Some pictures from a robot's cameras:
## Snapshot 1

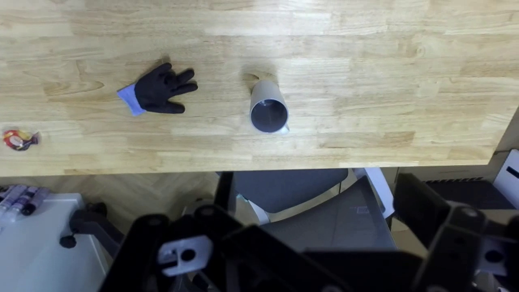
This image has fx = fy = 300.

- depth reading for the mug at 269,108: 74.2 centimeters
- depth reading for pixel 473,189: 177.0 centimeters
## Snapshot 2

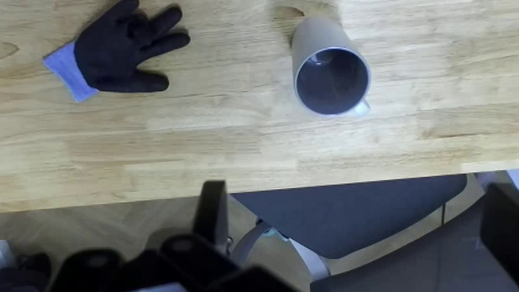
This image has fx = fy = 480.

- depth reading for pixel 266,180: 74.9 centimeters
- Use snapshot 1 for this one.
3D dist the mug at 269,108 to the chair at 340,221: 58.9 centimeters
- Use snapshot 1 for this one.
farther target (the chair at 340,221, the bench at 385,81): The chair
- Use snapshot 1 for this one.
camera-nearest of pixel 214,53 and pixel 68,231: Pixel 214,53
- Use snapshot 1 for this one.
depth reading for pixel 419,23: 66.8 centimeters
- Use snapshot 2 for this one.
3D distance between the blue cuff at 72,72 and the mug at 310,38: 32.1 centimeters
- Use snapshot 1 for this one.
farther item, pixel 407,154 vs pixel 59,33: Pixel 407,154
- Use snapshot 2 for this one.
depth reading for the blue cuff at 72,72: 63.7 centimeters
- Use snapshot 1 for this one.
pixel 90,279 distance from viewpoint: 180.3 centimeters
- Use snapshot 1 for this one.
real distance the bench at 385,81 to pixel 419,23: 14.3 centimeters
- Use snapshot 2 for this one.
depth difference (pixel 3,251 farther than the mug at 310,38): 117.5 centimeters
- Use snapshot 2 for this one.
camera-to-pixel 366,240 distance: 112.0 centimeters
